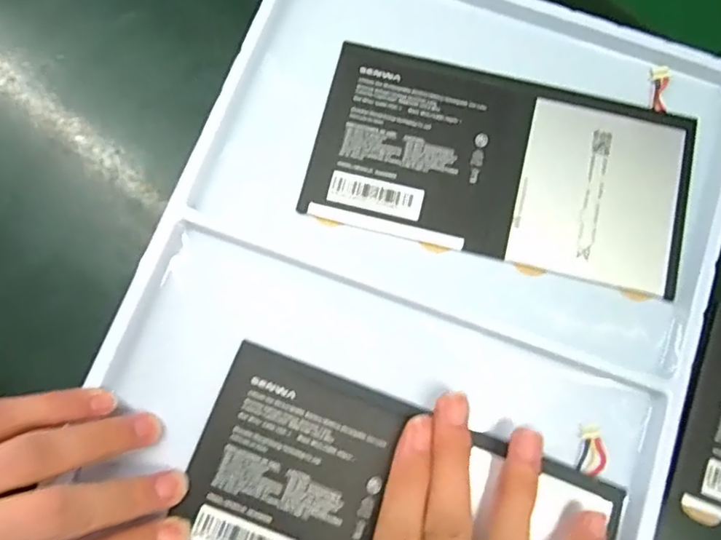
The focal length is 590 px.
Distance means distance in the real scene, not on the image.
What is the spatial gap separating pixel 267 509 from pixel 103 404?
0.257 ft

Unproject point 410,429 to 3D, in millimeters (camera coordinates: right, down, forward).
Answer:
(20, 65, 240)

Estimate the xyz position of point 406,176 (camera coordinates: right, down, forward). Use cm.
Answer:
(2.1, -4.4, 27.3)

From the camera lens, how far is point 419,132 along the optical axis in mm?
277

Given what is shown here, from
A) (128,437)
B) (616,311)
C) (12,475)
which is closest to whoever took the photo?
(12,475)

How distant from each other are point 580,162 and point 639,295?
6.6 centimetres

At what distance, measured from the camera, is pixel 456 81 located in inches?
11.10

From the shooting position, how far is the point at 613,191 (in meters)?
0.271

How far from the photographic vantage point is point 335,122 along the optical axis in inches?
10.93

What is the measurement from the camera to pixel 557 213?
0.269m

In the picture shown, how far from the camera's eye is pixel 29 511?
0.636 feet

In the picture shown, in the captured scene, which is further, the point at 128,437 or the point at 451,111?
the point at 451,111

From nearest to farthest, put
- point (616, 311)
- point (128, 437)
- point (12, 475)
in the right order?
point (12, 475)
point (128, 437)
point (616, 311)

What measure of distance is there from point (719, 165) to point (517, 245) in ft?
0.343

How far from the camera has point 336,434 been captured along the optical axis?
24.8 cm

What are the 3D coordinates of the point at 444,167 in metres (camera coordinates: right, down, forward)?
(0.039, -0.048, 0.274)

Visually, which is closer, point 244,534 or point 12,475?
point 12,475

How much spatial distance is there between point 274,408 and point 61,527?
8.7 centimetres

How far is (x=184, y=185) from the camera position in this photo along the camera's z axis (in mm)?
260

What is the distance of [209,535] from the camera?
237 mm

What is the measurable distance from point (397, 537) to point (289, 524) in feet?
0.151

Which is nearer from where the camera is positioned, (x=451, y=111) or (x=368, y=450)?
(x=368, y=450)

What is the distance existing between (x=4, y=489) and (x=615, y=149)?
0.933 feet
